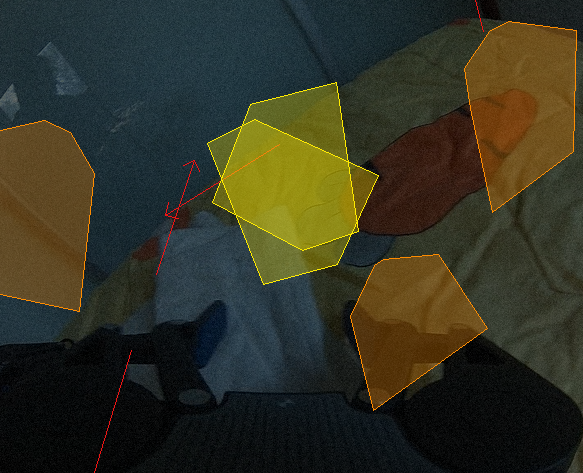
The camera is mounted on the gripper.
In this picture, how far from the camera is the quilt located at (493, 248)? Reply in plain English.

Seen from the camera, the quilt located at (493, 248) lies at a depth of 14.9 centimetres.

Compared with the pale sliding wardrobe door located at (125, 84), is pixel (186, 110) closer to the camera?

no

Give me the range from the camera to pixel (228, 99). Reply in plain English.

Measured from the camera, pixel (228, 99) is 64.6 centimetres away.

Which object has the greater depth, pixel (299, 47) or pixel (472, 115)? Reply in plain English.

Between pixel (299, 47) and pixel (472, 115), the greater distance from the camera belongs to pixel (299, 47).

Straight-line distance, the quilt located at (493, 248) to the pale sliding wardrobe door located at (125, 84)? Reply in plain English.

In the real scene, the quilt located at (493, 248) and the pale sliding wardrobe door located at (125, 84) are separated by 68.1 centimetres, point to point.

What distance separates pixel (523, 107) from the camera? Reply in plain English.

In camera coordinates, pixel (523, 107) has a depth of 18.9 centimetres.

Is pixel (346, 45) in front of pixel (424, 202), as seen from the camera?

no

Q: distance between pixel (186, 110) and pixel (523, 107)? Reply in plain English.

Going straight from pixel (186, 110) to pixel (523, 107) covers 63.3 centimetres.

